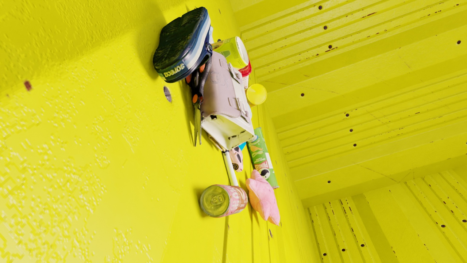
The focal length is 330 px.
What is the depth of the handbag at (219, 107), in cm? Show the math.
Edges: (219, 53), (224, 151)
Actual span across the view ≈ 22.7 cm
Span in pixels = √((224 − 219)² + (151 − 53)²) = 98 px
Distance = focal length × actual span / span in pixels = 330 × 22.7 / 98 = 76.4 cm
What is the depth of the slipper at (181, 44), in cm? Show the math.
Edges: (204, 7), (166, 82)
Actual span across the view ≈ 16.0 cm
Span in pixels = √((204 − 166)² + (82 − 7)²) = 84 px
Distance = focal length × actual span / span in pixels = 330 × 16.0 / 84 = 62.9 cm
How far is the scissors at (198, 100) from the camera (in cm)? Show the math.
Edges: (207, 42), (194, 146)
Actual span across the view ≈ 21.8 cm
Span in pixels = √((207 − 194)² + (146 − 42)²) = 105 px
Distance = focal length × actual span / span in pixels = 330 × 21.8 / 105 = 68.5 cm
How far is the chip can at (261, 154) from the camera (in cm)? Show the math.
Edges: (254, 129), (273, 188)
Actual span across the view ≈ 23.4 cm
Span in pixels = √((273 − 254)² + (188 − 129)²) = 62 px
Distance = focal length × actual span / span in pixels = 330 × 23.4 / 62 = 124.5 cm
